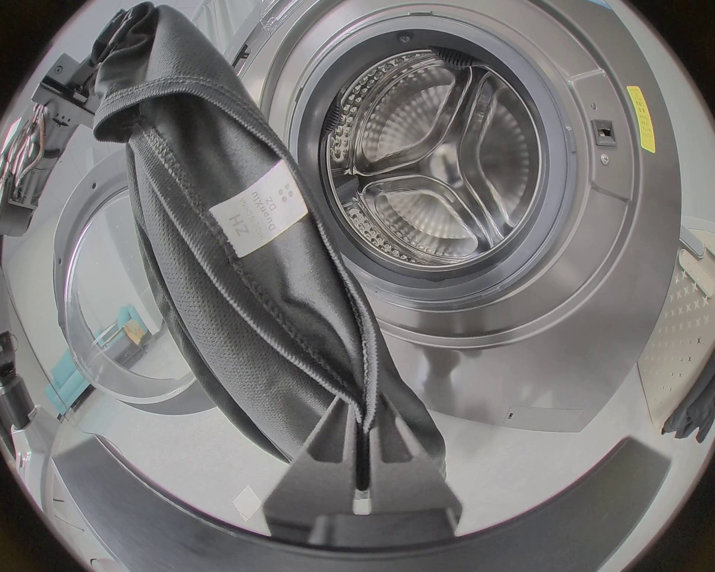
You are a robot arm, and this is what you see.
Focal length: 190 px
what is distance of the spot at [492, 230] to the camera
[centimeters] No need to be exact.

It's about 38cm away.

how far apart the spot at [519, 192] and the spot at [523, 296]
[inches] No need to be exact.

Straight line: 12in.

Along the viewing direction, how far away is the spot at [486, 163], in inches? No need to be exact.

Depth: 12in.

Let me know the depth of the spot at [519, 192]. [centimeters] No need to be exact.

That's 31cm.

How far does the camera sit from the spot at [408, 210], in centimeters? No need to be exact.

Close to 48cm.

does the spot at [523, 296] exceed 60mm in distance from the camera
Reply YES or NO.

YES

